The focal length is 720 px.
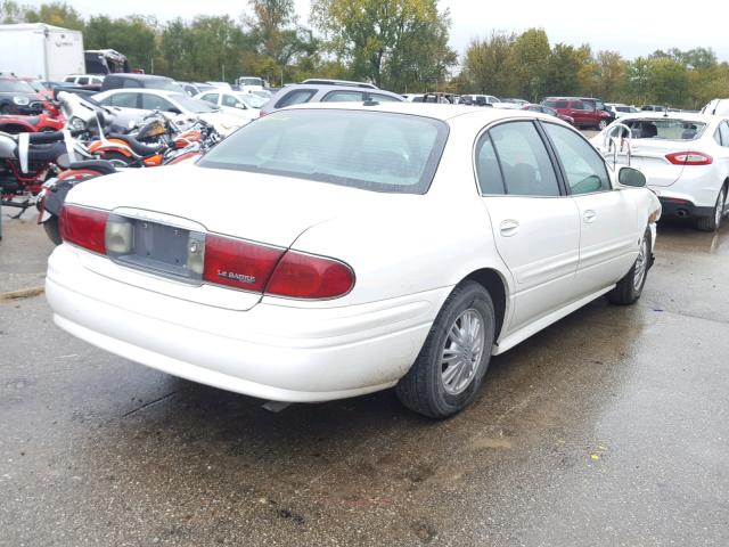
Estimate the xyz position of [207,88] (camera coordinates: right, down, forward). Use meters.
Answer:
(-7.41, -8.75, 33.97)

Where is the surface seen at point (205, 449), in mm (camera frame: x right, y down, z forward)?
(-720, 798, 3256)

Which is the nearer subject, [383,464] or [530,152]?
[383,464]

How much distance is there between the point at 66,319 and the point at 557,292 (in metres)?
2.76

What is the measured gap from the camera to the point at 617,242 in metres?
5.05

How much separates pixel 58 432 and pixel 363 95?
8.32 m

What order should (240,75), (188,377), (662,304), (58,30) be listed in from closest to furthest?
(188,377) < (662,304) < (58,30) < (240,75)

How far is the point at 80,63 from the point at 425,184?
33837 millimetres

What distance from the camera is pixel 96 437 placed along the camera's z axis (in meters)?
3.32

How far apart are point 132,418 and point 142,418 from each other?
0.16 feet

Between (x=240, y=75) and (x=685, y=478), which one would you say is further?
(x=240, y=75)

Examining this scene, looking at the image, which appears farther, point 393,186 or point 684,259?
point 684,259

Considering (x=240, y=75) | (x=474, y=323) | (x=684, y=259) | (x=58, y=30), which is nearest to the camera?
(x=474, y=323)

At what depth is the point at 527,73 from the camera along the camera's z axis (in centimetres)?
6381

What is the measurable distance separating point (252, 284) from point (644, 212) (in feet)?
12.4

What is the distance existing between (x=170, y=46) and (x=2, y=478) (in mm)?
74563

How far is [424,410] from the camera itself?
3.51 m

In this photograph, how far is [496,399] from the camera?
13.1ft

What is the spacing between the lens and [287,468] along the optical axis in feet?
10.3

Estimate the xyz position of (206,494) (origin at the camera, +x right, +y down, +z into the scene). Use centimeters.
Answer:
(-64, 89, 290)

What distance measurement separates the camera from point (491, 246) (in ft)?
11.7

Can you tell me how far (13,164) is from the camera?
787 centimetres

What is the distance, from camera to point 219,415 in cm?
361
